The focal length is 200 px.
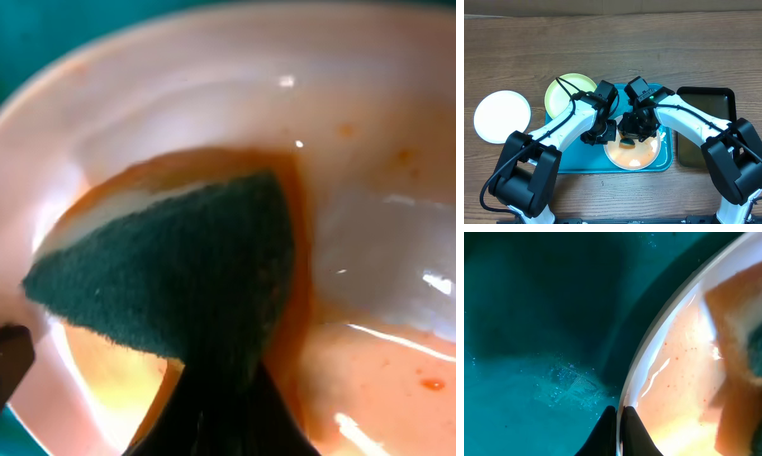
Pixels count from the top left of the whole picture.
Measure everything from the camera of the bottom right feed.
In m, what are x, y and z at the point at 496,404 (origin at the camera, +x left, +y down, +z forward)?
(0.058, 0.030, 0.102)

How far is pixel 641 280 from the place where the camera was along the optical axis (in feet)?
0.257

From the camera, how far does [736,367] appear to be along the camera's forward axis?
96 millimetres

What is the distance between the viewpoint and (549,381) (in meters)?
0.098

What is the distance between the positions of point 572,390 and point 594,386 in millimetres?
11

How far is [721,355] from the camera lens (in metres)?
0.094

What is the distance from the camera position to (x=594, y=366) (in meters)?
0.096

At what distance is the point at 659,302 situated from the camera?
8.2 centimetres

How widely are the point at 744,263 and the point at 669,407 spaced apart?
0.073m

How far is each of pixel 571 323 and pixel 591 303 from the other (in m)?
0.012

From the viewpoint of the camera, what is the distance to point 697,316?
0.085 m

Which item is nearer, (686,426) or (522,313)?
(522,313)

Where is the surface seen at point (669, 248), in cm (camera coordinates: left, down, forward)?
(-2.1, -3.5, 7.3)

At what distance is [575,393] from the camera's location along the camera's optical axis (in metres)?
0.103

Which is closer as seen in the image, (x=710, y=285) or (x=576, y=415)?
(x=710, y=285)

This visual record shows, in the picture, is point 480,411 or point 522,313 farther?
point 480,411

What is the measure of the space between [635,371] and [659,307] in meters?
0.031
